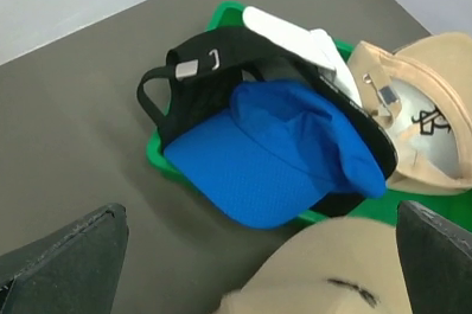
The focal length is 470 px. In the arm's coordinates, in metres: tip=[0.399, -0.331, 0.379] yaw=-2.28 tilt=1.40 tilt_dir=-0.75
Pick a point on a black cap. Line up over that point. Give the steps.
Black cap: at (204, 69)
Going straight down, the gripper lands at: (213, 312)
Gap right in the picture ~ -0.016 m
Gap up in the picture ~ 0.225 m
Picture right, in the arm's axes = (cos(yaw), sin(yaw)) = (cos(-2.28), sin(-2.28)) = (-0.651, -0.759)
Picture up, in the arm's axes = (-sin(yaw), cos(yaw)) = (0.759, -0.651)
Move = gap right * picture right + gap up * picture up = -0.016 * (-0.651, -0.759) + 0.225 * (0.759, -0.651) = (0.181, -0.134) m
Goal = tip + move = (0.399, -0.331) + (0.181, -0.134) = (0.580, -0.465) m
Distance to move = sqrt(0.181**2 + (-0.134)**2) = 0.225 m
Already lined up (within 0.02 m)? 0.225 >= 0.02, so no
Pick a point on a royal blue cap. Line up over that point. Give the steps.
Royal blue cap: at (267, 158)
Going straight down, the gripper lands at: (213, 312)
Gap right in the picture ~ 0.056 m
Gap up in the picture ~ 0.173 m
Picture right, in the arm's axes = (cos(yaw), sin(yaw)) = (cos(-2.28), sin(-2.28)) = (-0.651, -0.759)
Picture up, in the arm's axes = (-sin(yaw), cos(yaw)) = (0.759, -0.651)
Move = gap right * picture right + gap up * picture up = 0.056 * (-0.651, -0.759) + 0.173 * (0.759, -0.651) = (0.095, -0.155) m
Goal = tip + move = (0.399, -0.331) + (0.095, -0.155) = (0.494, -0.486) m
Distance to move = sqrt(0.095**2 + (-0.155)**2) = 0.182 m
Already lined up (within 0.02 m)? 0.182 >= 0.02, so no
